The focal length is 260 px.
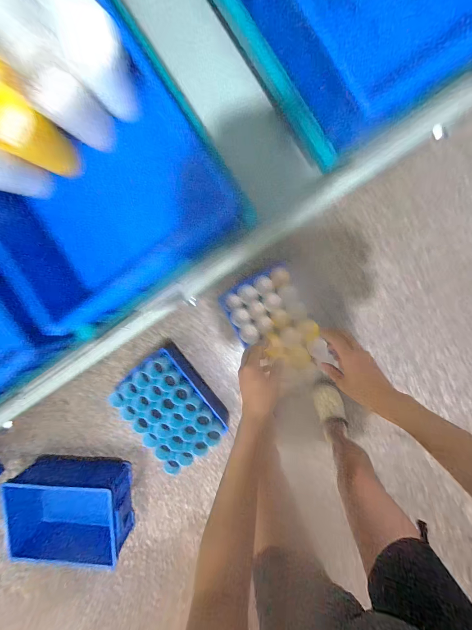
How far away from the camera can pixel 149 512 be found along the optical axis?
46.30 inches

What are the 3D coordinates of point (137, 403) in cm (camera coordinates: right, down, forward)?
(-34.7, 30.9, 90.2)

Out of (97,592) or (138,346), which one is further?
(97,592)

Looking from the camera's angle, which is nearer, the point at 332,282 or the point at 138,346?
the point at 332,282

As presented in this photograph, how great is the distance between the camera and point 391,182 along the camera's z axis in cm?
88.0

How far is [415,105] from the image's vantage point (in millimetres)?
781

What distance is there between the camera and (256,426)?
39.3 centimetres

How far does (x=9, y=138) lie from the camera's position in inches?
12.46

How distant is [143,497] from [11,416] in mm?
648

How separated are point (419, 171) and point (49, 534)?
6.649 ft

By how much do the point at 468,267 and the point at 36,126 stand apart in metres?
1.180

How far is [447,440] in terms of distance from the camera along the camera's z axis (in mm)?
340

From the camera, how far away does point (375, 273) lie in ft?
3.010

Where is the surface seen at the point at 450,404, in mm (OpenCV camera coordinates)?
(779, 325, 935)

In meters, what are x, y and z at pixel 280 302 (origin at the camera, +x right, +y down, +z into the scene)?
(0.156, -0.045, 0.903)

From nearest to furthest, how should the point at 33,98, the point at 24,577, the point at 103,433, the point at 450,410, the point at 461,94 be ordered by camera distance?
the point at 33,98
the point at 461,94
the point at 450,410
the point at 103,433
the point at 24,577

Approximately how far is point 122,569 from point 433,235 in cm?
192.7

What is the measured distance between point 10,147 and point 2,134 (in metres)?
0.015

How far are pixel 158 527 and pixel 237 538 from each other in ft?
3.823

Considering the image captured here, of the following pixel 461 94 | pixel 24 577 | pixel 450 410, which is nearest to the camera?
pixel 461 94

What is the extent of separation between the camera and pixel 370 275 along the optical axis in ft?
3.015

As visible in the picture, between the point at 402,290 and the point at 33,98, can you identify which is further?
the point at 402,290

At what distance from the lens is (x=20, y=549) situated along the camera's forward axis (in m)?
1.140
